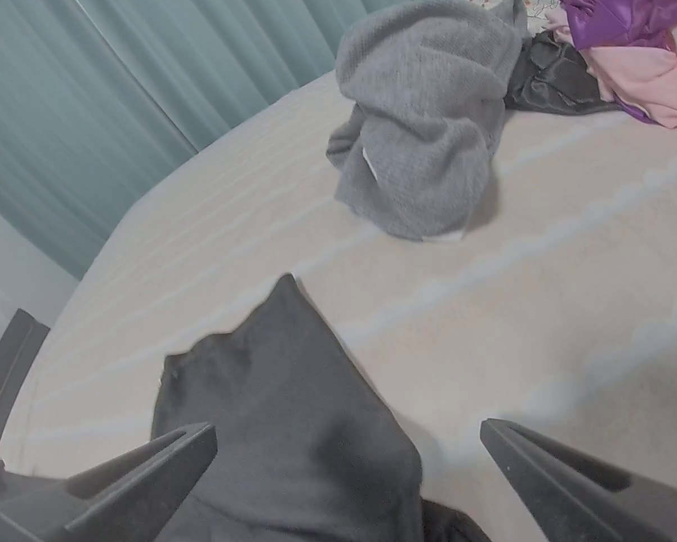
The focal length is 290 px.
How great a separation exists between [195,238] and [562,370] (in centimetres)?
44.7

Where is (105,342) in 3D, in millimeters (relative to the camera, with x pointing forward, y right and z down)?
(369, -362, 107)

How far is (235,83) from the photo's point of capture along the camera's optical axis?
113.6cm

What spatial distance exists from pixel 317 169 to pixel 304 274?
174 mm

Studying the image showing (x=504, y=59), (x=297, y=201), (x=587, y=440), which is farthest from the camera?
(x=297, y=201)

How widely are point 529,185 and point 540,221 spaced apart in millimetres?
37

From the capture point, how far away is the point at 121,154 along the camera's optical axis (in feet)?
4.297

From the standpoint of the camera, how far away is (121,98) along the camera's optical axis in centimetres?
110.7

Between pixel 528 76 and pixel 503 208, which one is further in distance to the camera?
pixel 528 76

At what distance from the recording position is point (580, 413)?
87mm

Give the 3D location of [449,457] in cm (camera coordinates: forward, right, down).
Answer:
(10.2, 4.6, 7.7)

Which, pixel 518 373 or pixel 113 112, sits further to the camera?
pixel 113 112

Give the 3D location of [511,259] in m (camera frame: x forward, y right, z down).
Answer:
(0.147, 0.096, -0.007)

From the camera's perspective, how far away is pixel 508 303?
0.133 meters

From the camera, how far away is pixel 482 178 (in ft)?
0.497

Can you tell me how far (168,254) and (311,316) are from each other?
37.7cm

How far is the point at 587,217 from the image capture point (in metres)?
0.137

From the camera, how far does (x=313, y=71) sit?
3.709 feet

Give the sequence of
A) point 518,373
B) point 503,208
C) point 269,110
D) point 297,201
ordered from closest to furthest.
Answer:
point 518,373
point 503,208
point 297,201
point 269,110

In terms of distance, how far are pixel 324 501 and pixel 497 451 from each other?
7.8 cm

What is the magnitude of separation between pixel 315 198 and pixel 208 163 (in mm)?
665

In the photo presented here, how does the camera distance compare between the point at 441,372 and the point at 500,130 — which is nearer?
the point at 441,372

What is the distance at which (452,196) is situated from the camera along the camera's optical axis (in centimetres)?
15.1
